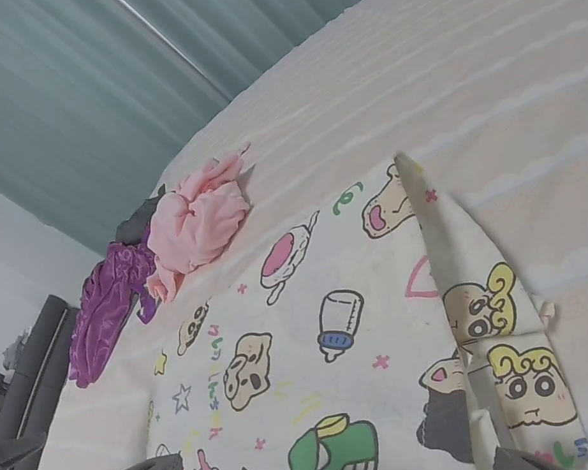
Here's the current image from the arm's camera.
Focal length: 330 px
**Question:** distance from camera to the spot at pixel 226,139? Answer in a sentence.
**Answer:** I'd estimate 89.5 cm.

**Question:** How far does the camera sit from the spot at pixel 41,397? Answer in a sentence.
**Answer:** That's 162.3 cm.

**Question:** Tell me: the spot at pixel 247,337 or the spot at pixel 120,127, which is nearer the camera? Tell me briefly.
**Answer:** Going with the spot at pixel 247,337.

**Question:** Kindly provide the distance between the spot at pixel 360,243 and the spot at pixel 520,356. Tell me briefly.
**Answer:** ~9.5 cm

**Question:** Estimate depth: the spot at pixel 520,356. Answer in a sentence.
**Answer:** It's 11.9 cm away.

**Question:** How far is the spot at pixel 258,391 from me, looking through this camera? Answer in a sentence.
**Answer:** The spot at pixel 258,391 sits about 16.6 cm away.

